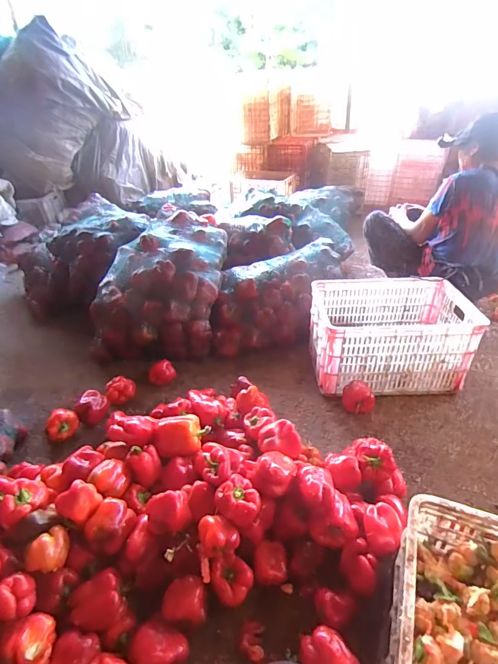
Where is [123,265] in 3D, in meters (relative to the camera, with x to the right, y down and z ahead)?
(-0.521, -0.273, 1.578)

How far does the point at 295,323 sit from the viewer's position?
1.56m

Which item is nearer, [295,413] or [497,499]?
[497,499]

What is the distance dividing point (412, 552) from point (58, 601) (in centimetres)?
65.6

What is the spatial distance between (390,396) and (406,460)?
26.4cm

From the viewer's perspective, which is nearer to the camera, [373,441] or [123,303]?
[373,441]

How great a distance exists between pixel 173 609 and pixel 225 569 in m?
0.12

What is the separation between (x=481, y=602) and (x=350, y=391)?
69.7 centimetres

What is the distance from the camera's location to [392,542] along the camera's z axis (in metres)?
0.83

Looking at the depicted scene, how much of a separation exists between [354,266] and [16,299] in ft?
5.95

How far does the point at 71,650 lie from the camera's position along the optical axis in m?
0.69

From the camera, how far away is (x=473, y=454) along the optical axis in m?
1.16

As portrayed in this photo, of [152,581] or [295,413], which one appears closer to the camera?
[152,581]

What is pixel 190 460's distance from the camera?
3.169ft

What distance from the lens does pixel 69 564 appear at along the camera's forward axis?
76.7 centimetres

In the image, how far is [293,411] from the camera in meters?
1.29

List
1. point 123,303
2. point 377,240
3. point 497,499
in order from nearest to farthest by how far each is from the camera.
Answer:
point 497,499 → point 123,303 → point 377,240

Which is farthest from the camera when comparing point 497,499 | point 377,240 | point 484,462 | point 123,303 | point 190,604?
point 377,240

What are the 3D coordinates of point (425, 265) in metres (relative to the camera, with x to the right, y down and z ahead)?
(0.750, -0.284, 1.657)

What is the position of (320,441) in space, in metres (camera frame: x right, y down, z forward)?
(0.219, 0.339, 1.200)

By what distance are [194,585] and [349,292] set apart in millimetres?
1106

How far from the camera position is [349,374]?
1310mm

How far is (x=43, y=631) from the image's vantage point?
2.178ft
